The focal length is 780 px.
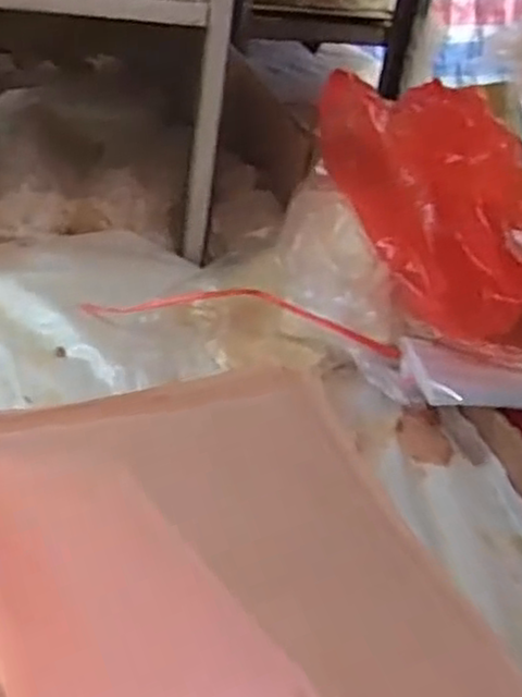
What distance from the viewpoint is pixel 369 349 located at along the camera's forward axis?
2.920ft

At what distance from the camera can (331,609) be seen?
65.0 cm

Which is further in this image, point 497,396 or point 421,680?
point 497,396

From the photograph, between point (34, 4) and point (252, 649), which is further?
point (34, 4)

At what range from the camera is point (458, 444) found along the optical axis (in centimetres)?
85.2

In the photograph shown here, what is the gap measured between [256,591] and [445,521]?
0.656 feet

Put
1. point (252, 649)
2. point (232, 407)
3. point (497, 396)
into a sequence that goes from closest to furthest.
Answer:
point (252, 649) < point (232, 407) < point (497, 396)

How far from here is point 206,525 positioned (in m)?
0.69

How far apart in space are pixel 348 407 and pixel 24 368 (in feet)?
1.15

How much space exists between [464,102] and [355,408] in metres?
0.43

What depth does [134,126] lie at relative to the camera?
139.2 cm

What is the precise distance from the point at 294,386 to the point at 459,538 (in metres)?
0.23

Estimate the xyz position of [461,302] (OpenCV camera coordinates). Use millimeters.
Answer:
(213, -49, 839)

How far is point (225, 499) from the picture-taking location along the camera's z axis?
0.71 meters

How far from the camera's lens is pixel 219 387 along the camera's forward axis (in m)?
0.81

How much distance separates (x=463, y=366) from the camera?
2.999 ft

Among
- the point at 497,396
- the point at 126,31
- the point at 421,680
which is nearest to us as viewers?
the point at 421,680

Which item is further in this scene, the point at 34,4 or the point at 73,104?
the point at 73,104

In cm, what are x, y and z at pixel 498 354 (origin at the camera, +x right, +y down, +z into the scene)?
(26.3, 0.6, 88.0)

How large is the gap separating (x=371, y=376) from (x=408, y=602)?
0.964 ft

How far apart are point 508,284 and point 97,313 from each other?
17.82 inches

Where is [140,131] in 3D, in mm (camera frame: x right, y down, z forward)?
(-217, -391, 1384)

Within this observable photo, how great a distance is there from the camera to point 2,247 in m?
1.00
